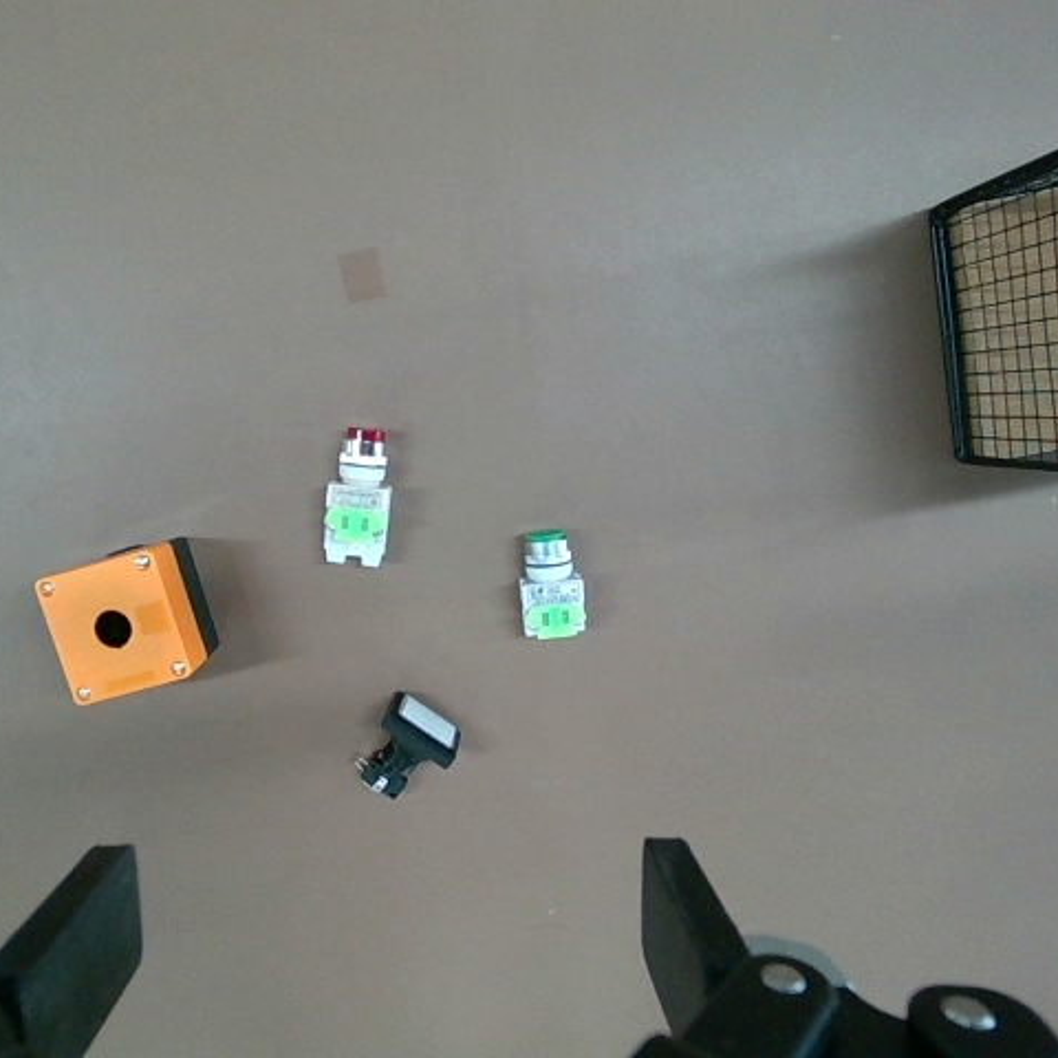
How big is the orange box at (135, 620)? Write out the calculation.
Physical span ~ 8.8 cm
Edge pixels: (55, 646), (204, 599)
Apparent span = sqrt((204 - 55)**2 + (646 - 599)**2) = 156 px
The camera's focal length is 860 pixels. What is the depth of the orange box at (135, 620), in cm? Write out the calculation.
Depth = focal length * physical span / apparent span = 860 * 8.8 / 156 = 48.5 cm
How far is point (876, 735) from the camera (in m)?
0.558
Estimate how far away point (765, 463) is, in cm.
53.3
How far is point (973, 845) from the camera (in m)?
0.569
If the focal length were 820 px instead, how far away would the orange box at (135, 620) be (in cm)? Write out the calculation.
Depth = focal length * physical span / apparent span = 820 * 8.8 / 156 = 46.3 cm
